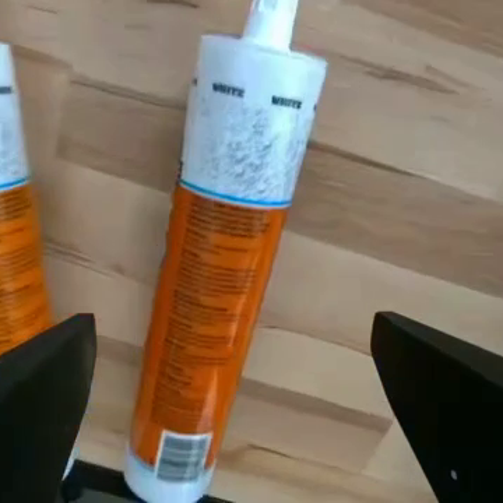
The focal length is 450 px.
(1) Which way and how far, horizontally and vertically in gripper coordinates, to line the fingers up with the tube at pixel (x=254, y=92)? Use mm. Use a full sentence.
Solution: The sideways and vertical offset from the gripper's axis to the tube at pixel (x=254, y=92) is 7 millimeters to the right and 52 millimeters up.
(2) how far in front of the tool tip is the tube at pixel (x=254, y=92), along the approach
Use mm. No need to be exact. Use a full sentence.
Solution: The tube at pixel (x=254, y=92) lies ahead of the gripper tips, along the gripper axis, by 60 millimeters.
